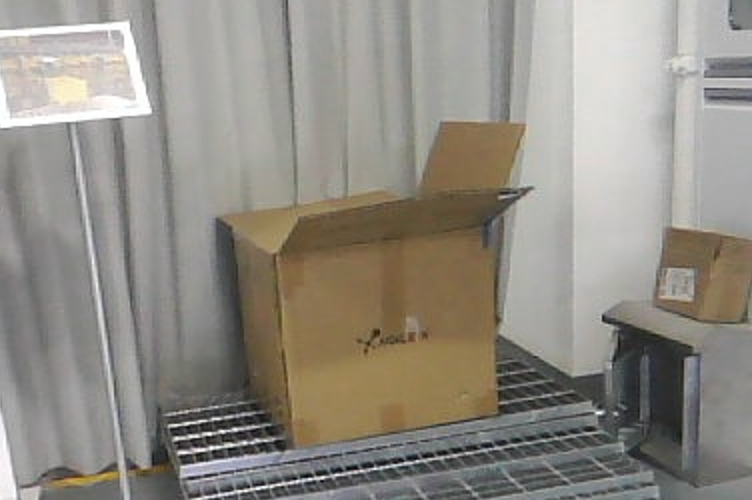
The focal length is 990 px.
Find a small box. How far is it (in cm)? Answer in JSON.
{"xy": [709, 267], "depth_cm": 225.8}
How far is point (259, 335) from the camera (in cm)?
235.5
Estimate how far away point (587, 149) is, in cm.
259.7
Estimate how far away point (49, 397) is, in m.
2.605
